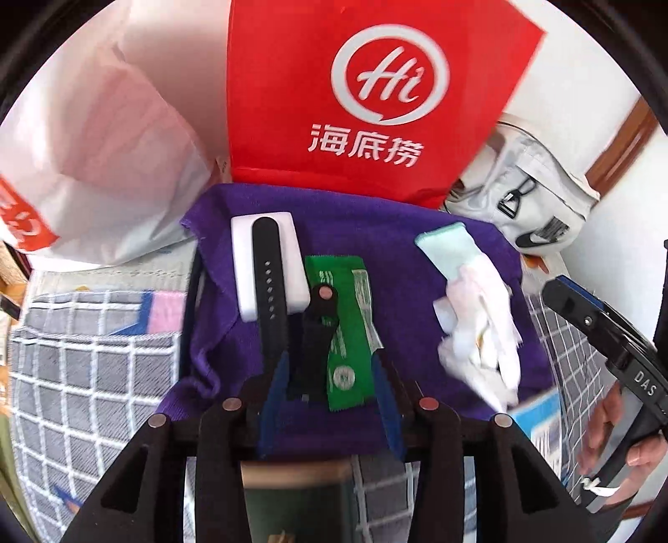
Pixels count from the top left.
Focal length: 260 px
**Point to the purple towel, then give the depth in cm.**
(401,283), 23.7 cm

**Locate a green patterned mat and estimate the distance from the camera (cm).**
can't see any green patterned mat

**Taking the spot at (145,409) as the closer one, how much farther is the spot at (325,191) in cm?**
8.3

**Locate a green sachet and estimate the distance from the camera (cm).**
(348,334), 19.8 cm

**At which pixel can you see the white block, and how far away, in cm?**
(289,259), 18.5 cm

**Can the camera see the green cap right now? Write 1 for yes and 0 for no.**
0

